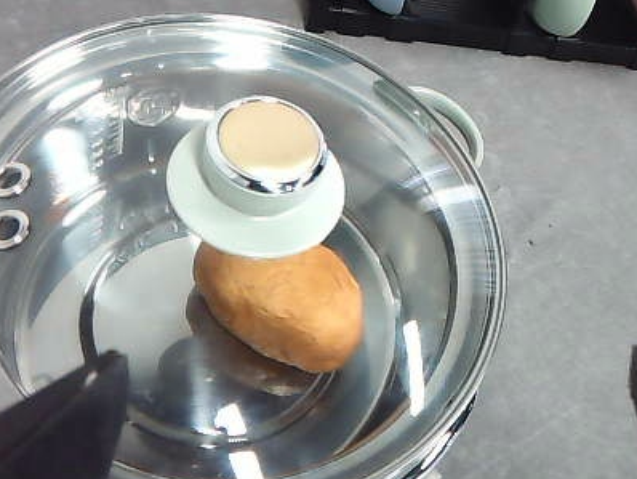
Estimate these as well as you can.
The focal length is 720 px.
Work out how far pixel (x=76, y=362) is from the camera's viewpoint.
38.2 cm
checking depth order, pixel (x=228, y=274) or pixel (x=535, y=402) nearer the camera?
pixel (x=228, y=274)
Guess how far pixel (x=208, y=430) is from the lens.
38.7 cm
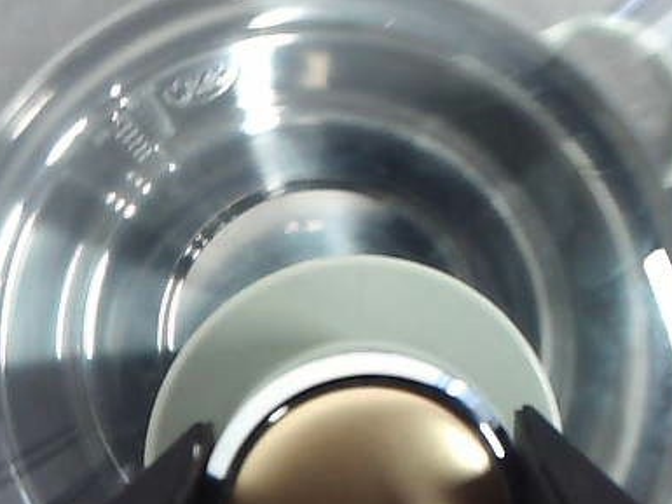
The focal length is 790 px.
Work out how far pixel (x=20, y=489) is from the camera's viewpoint.
24.9 cm
checking depth order, pixel (x=6, y=487) or pixel (x=536, y=321) nearer the camera?
pixel (x=6, y=487)
Guess how far pixel (x=658, y=375) is from the lens.
25.5 cm
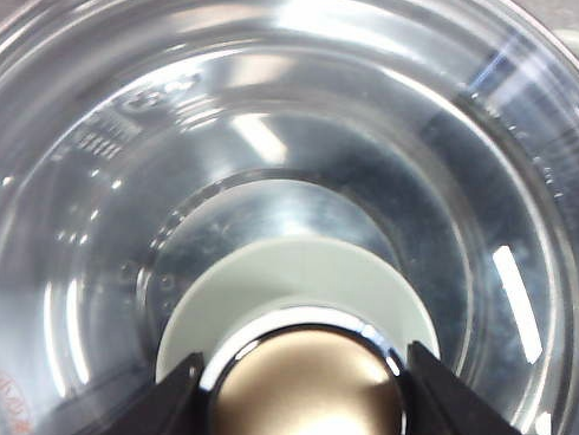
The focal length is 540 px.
Work out how far pixel (x=531, y=11) is from the camera's viewpoint.
31.4 cm
checking depth order, pixel (x=430, y=359) or pixel (x=375, y=62) nearer the camera?
pixel (x=430, y=359)
Guess how far pixel (x=520, y=181) is from the lens.
20.1 cm
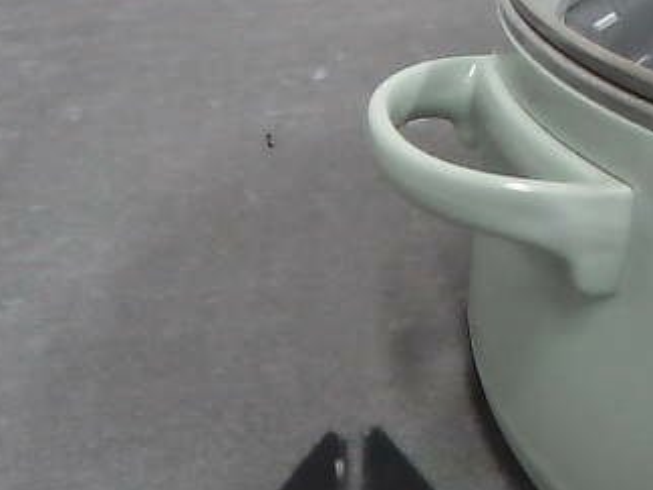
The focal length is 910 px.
Work out how far pixel (x=148, y=184) is from the camera's viewpoint.
44.6 cm
checking depth order, pixel (x=547, y=240) or pixel (x=182, y=162) nearer the camera?
pixel (x=547, y=240)
Guess how far pixel (x=565, y=105) is from the lens.
18.3 cm
